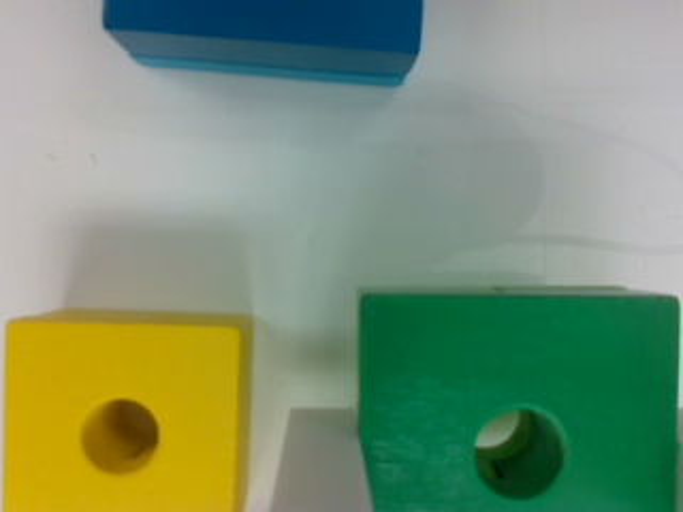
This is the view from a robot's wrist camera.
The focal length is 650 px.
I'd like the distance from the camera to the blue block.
14.1 centimeters
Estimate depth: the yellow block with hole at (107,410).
14.9 centimeters
